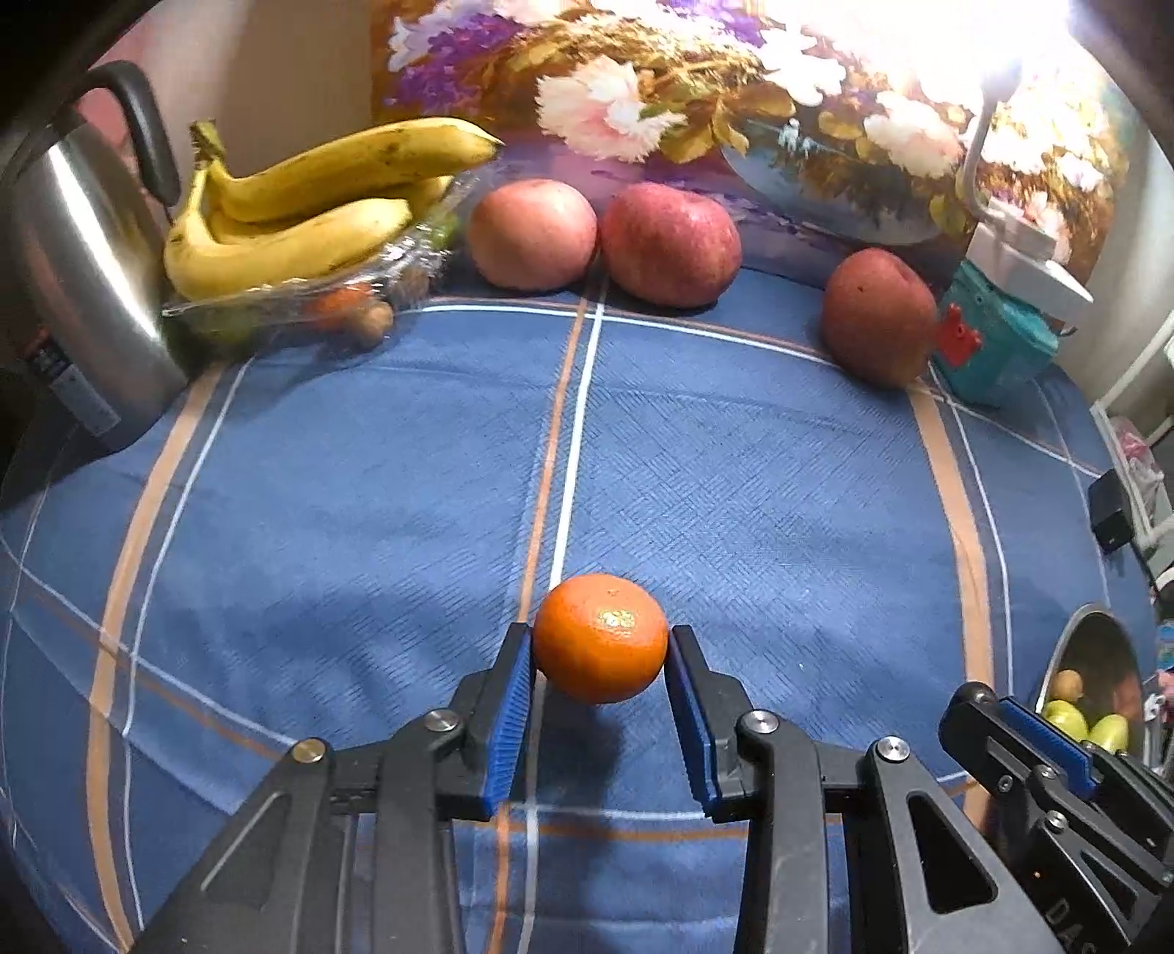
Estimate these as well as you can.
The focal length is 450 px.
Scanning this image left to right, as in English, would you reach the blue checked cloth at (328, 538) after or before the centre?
before

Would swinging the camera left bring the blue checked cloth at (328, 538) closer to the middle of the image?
yes

